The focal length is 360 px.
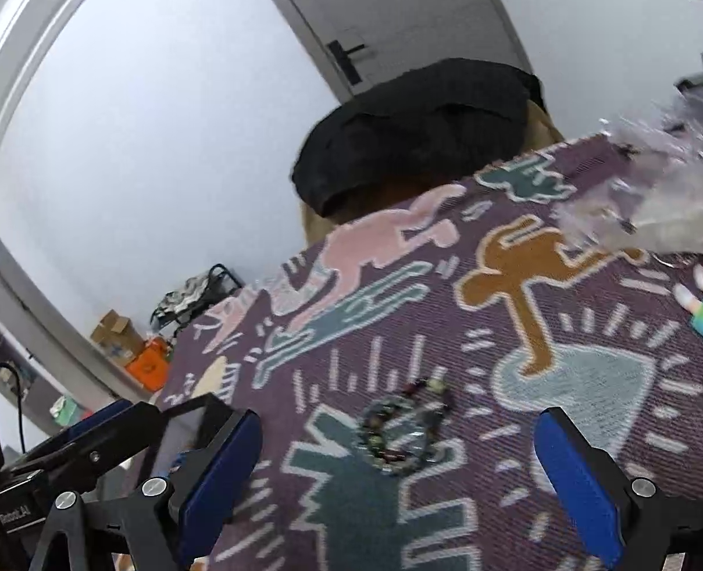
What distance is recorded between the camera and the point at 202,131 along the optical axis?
157.2cm

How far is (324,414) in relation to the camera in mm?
302

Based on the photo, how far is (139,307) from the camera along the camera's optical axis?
2.215 metres

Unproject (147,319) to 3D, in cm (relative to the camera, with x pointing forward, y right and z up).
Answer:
(228.2, -148.4, -21.3)

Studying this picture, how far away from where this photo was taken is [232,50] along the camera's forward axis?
1346 millimetres

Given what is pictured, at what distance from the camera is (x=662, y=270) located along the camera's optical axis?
0.201 metres

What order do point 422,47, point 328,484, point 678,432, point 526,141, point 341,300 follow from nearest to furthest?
1. point 678,432
2. point 328,484
3. point 341,300
4. point 526,141
5. point 422,47

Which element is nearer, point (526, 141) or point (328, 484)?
point (328, 484)

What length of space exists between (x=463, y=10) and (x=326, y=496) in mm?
1772

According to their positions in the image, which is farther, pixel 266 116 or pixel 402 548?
pixel 266 116

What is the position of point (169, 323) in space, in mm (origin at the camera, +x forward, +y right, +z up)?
(2019, -1140, -213)

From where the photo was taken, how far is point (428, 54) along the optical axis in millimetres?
1346

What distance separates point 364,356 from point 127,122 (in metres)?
1.958

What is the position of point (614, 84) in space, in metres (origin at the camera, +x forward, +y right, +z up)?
(0.762, 0.785, 0.663)

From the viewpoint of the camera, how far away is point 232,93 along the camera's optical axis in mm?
1471

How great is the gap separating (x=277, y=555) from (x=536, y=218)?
39.6cm

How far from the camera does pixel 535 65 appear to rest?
1.248 metres

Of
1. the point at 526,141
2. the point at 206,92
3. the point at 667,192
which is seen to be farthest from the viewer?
the point at 206,92

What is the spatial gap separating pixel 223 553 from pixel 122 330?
2517 mm

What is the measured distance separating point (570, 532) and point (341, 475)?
16.8 cm

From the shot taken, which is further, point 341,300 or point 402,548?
point 341,300

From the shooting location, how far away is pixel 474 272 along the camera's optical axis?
33.0 centimetres

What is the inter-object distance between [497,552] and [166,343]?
8.212 ft
